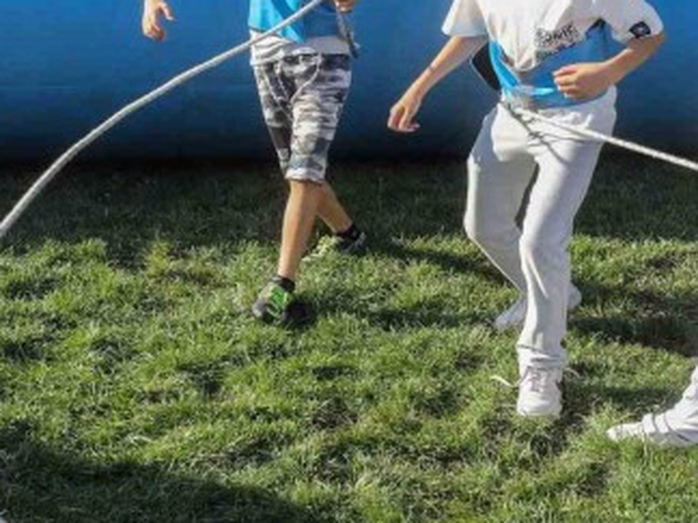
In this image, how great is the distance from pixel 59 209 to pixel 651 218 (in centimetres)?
267

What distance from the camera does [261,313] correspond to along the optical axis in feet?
16.7

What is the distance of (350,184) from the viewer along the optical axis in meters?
6.67

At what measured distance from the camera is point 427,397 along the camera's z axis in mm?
4609

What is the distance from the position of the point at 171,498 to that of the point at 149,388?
0.70 metres

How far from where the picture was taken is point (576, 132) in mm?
4349

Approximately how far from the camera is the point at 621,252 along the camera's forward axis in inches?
233

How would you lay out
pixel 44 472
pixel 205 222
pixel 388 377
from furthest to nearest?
pixel 205 222 → pixel 388 377 → pixel 44 472

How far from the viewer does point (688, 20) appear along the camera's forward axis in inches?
268

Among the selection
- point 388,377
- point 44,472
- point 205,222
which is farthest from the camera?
point 205,222

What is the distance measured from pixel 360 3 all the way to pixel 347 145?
0.70 metres

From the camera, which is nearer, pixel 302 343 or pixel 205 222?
pixel 302 343

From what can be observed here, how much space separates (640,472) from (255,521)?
1.16m

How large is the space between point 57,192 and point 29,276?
1080 mm

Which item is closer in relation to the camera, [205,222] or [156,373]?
[156,373]

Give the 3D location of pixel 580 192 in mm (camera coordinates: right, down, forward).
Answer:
(733, -219, 4454)

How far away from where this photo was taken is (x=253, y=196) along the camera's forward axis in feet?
21.1

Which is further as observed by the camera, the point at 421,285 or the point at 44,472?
the point at 421,285

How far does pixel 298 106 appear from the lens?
521 cm

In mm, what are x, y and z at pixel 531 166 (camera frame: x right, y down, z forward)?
(615, -321, 4740)

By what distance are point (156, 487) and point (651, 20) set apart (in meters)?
2.09

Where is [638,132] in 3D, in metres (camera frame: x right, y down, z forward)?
(1.44, -0.64, 6.99)

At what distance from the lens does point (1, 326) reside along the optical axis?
196 inches
